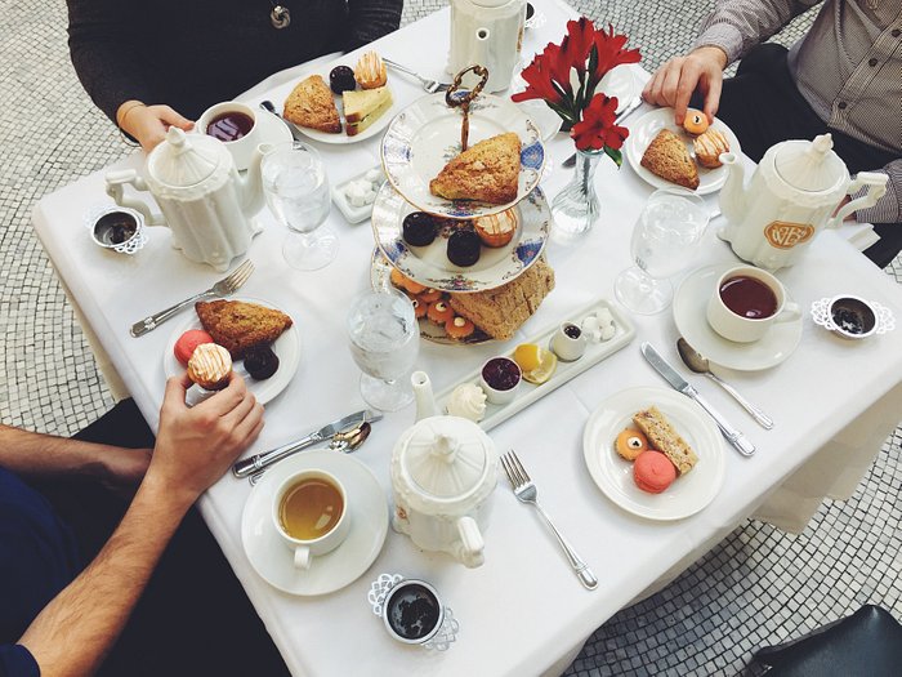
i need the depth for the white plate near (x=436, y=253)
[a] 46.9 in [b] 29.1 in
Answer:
a
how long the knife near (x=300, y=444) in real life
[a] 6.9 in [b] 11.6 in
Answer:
a
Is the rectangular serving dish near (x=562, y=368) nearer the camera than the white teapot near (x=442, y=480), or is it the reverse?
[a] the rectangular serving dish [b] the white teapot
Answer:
b
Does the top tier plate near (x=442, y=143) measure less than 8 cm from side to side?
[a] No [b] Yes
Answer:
a
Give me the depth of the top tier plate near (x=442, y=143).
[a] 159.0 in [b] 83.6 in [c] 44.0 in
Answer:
c
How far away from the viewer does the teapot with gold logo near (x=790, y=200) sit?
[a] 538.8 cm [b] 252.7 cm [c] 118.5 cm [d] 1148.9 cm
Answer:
c
